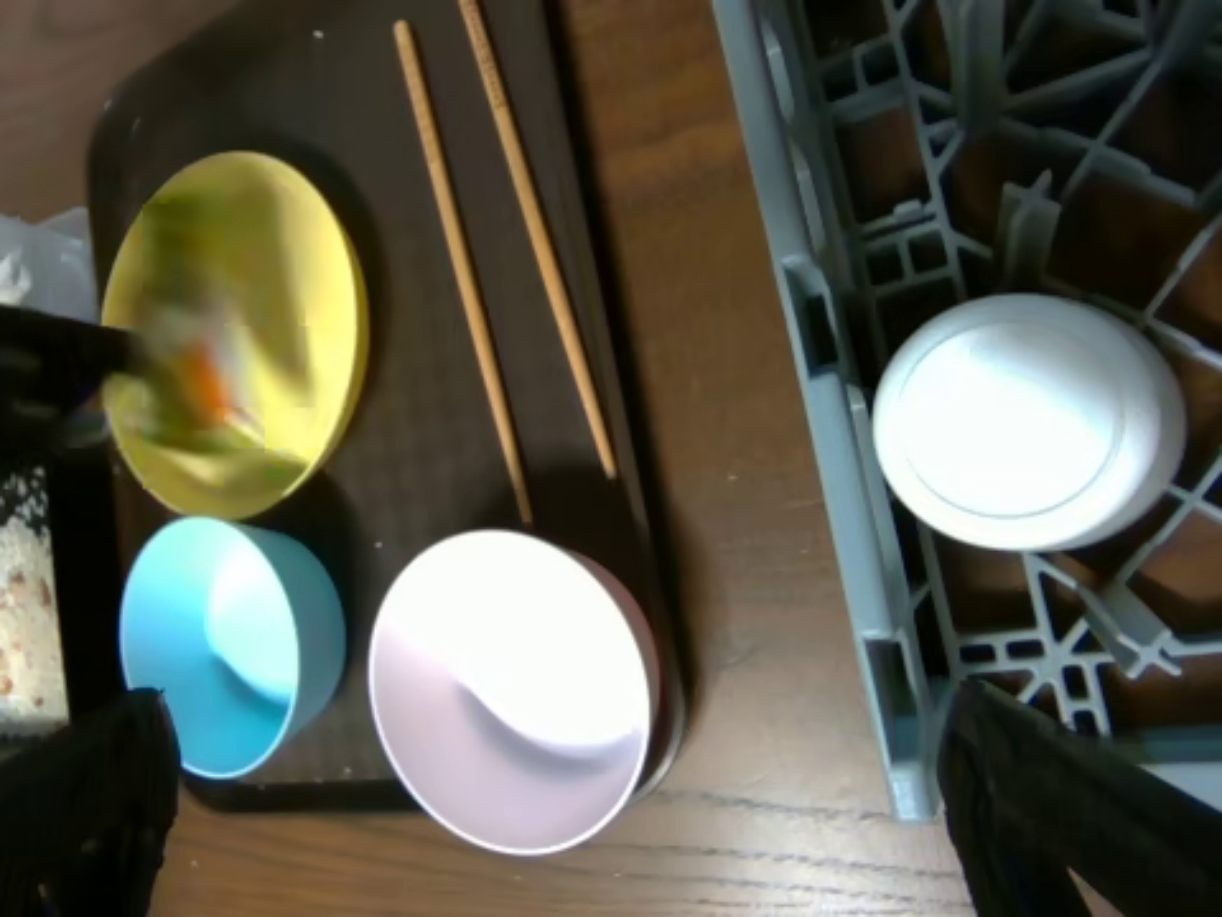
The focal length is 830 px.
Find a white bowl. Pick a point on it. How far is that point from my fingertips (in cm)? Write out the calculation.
Where the fingertips would meet: pixel (540, 758), depth ≈ 9.5 cm
White bowl: pixel (512, 653), depth ≈ 34.8 cm
Ahead = object depth − fingertip depth = 34.8 − 9.5 = 25.3 cm
Right of the fingertips ≈ -1.2 cm
Down from the fingertips ≈ 4.8 cm
Distance = √(ahead² + right² + down²) = √(25.3² + (-1.2)² + 4.8²) = 25.8 cm
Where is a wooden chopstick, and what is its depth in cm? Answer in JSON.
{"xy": [576, 357], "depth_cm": 33.6}
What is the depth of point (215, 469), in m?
0.432
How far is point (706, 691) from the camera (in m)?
0.316
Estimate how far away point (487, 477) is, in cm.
36.0
